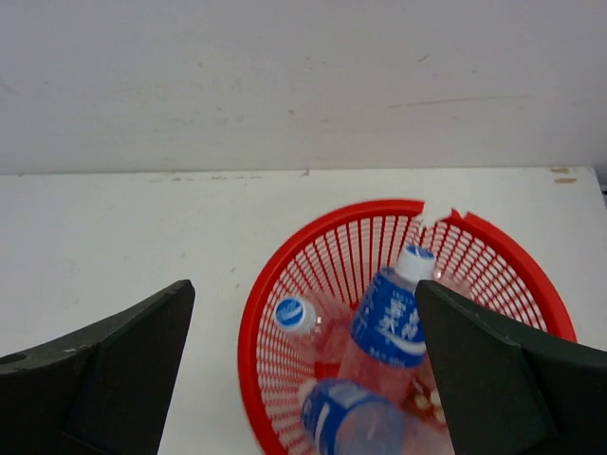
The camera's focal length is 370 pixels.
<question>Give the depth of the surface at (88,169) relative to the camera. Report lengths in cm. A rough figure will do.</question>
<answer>68 cm</answer>
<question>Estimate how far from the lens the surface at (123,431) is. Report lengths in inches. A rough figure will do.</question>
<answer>4 in</answer>
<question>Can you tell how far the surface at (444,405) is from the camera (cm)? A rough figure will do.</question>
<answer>12 cm</answer>
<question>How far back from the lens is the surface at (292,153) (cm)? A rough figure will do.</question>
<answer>59 cm</answer>
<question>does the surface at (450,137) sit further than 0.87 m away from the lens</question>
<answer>No</answer>
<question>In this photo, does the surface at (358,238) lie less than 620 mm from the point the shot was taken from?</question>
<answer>Yes</answer>
